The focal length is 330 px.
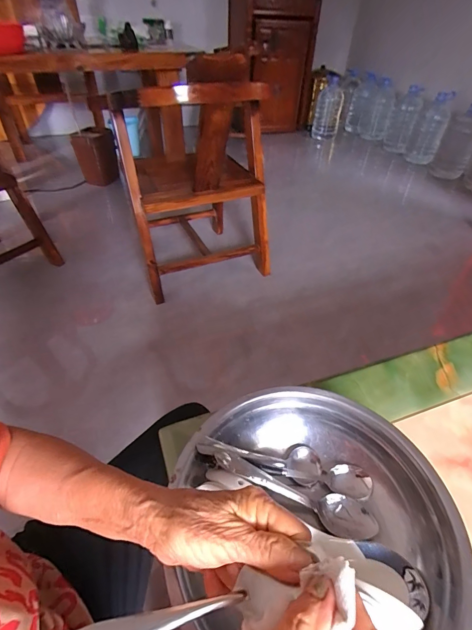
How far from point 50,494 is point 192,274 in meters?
1.281

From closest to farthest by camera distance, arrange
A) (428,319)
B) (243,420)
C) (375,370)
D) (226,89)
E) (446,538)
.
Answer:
(446,538)
(243,420)
(375,370)
(226,89)
(428,319)

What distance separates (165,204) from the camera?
45.58 inches

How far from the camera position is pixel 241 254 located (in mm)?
1420

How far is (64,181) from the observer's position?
2.309 metres

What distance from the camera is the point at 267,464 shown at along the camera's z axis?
367mm

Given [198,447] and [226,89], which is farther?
[226,89]

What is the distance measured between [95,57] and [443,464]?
203.4 cm

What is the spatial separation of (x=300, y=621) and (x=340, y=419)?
0.767ft

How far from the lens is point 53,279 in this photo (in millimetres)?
1644

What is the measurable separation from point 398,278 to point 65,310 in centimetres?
156.2

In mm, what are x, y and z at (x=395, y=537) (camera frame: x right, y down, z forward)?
(157, 220, 325)

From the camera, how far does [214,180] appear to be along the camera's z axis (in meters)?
1.195

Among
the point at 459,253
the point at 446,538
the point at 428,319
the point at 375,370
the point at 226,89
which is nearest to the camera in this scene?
the point at 446,538

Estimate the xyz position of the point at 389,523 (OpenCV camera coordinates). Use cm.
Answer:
(15.6, 21.2, 33.4)

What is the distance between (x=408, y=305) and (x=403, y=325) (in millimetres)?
118

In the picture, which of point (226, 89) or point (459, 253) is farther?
point (459, 253)

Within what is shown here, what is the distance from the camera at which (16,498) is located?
27.9 cm

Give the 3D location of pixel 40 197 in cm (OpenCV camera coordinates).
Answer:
(-126.7, -76.1, 213.4)

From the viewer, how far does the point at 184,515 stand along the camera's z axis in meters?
0.222

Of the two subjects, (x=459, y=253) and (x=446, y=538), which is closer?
(x=446, y=538)

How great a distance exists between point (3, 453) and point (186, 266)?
3.568 ft

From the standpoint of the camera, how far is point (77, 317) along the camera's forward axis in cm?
158.1
